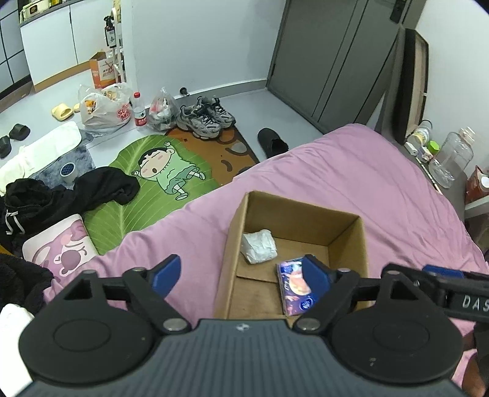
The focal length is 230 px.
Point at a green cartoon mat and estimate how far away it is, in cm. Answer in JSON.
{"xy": [147, 183], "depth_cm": 90.2}
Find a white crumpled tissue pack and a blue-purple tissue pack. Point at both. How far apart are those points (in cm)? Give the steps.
White crumpled tissue pack: pixel (259, 246), depth ≈ 29.0 cm
Blue-purple tissue pack: pixel (294, 287), depth ≈ 26.8 cm
Gap in the image plane ≈ 6.7 cm
Depth gap = 29.0 − 26.8 = 2.2 cm
Straight-line distance = √(gap in the image plane² + depth gap²) = √(6.7² + 2.2²) = 7.1 cm
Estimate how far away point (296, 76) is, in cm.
126.1
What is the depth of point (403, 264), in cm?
33.4
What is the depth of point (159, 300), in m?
0.07
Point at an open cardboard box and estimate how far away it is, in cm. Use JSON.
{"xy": [348, 241], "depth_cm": 27.8}
